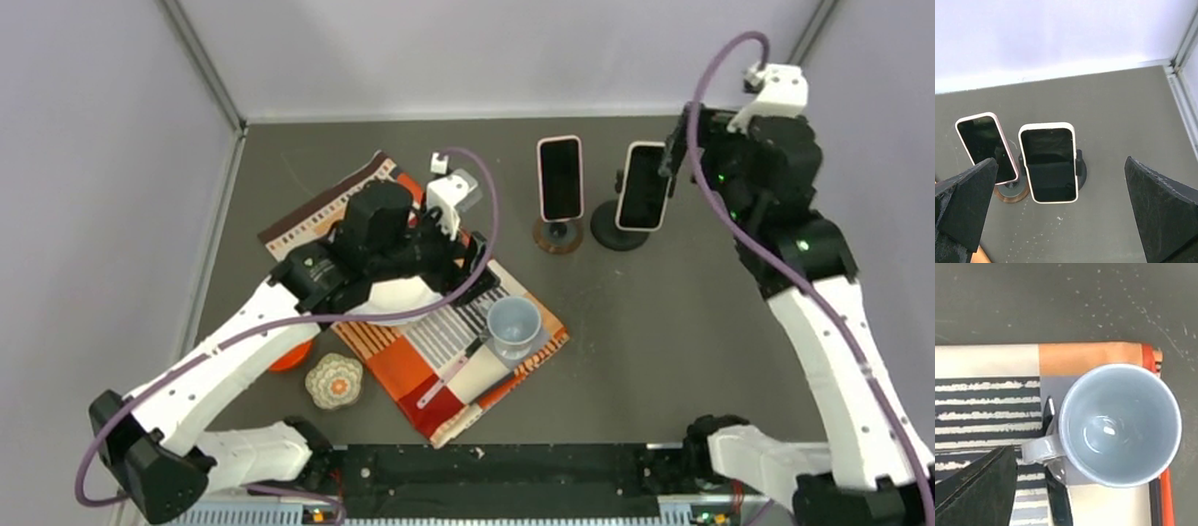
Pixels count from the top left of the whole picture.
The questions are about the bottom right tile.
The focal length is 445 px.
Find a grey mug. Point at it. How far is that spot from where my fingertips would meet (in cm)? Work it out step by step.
Where the fingertips would meet: at (1118, 458), depth ≈ 14.9 cm
Grey mug: at (1121, 425), depth ≈ 37.1 cm
Ahead = object depth − fingertip depth = 37.1 − 14.9 = 22.2 cm
Right of the fingertips ≈ 0.4 cm
Down from the fingertips ≈ 0.2 cm
Total distance = √(ahead² + right² + down²) = √(22.2² + 0.4² + 0.2²) = 22.2 cm
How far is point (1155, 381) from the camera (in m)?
0.314
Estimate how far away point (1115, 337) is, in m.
0.418
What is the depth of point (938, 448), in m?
0.361
